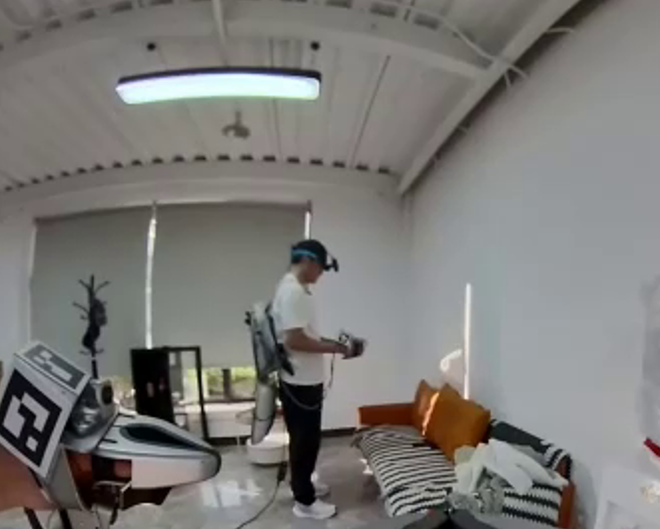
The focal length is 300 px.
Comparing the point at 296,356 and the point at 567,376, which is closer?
the point at 567,376

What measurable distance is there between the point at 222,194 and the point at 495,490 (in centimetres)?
350.0

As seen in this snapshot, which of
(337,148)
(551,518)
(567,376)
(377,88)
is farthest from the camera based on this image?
(337,148)

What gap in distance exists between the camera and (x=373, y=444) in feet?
5.790

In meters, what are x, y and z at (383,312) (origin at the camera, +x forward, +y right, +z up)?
(3.111, 0.540, -0.483)

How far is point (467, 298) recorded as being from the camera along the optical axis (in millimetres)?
1828

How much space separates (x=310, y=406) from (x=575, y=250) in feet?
5.232

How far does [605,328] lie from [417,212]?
241.6 centimetres

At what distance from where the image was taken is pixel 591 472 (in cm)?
62.3

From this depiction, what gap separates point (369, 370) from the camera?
2964 millimetres

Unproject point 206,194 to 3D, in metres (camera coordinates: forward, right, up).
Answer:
(3.410, -1.293, 0.747)

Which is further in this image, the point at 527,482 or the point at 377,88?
the point at 377,88

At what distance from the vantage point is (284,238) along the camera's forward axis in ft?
11.244

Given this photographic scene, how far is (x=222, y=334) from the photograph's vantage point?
3.182 metres

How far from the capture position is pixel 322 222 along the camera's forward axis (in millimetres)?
3361

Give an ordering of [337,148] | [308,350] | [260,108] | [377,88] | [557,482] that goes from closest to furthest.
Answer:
[557,482], [308,350], [377,88], [260,108], [337,148]

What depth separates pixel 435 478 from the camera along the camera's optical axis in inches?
45.97

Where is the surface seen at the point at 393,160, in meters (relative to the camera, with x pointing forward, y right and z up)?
(3.114, 0.586, 1.065)

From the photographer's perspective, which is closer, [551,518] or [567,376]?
[551,518]

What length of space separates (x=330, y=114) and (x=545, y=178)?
1.810m

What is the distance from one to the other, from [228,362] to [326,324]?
107.8 cm

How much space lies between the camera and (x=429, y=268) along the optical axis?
8.456 feet

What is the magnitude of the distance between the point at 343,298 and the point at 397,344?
73.2 cm
